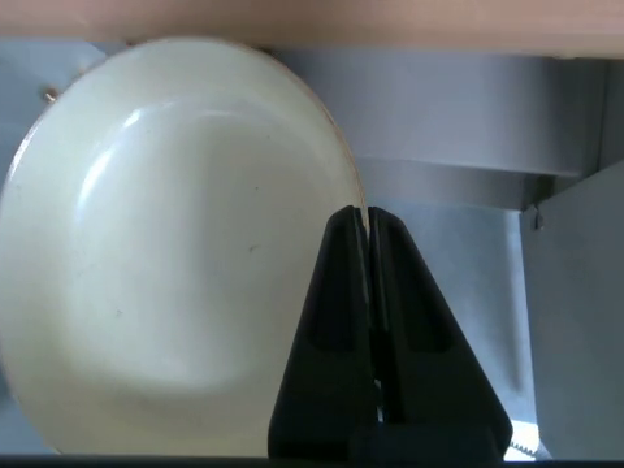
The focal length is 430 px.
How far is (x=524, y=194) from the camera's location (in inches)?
28.87

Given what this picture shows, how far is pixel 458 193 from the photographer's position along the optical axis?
0.765 meters

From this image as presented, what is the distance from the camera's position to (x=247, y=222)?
177 millimetres

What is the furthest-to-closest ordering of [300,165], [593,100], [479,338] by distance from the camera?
[479,338] > [593,100] > [300,165]

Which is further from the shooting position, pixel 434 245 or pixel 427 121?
pixel 434 245

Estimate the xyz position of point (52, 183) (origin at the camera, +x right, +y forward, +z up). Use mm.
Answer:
(-110, 185, 21)

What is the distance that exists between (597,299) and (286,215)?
39.8 cm

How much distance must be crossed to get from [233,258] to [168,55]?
0.083 metres

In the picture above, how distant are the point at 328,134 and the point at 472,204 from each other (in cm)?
67.9

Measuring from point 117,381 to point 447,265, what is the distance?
808 mm

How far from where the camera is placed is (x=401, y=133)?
1.713 ft

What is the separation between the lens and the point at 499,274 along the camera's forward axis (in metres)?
0.866

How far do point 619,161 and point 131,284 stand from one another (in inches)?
17.07

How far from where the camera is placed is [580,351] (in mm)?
461

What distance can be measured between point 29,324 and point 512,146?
1.606 ft

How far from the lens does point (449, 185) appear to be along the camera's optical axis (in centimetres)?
76.9

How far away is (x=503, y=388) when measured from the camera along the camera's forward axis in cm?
86.1

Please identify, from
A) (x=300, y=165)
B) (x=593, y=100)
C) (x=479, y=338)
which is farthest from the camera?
(x=479, y=338)

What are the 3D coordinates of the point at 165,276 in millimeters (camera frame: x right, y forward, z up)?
(-61, 183, -18)

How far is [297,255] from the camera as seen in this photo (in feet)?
0.556

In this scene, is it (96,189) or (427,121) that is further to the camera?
(427,121)

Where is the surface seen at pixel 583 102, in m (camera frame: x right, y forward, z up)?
(0.315, 0.472, 0.153)

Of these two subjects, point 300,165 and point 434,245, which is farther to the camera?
point 434,245
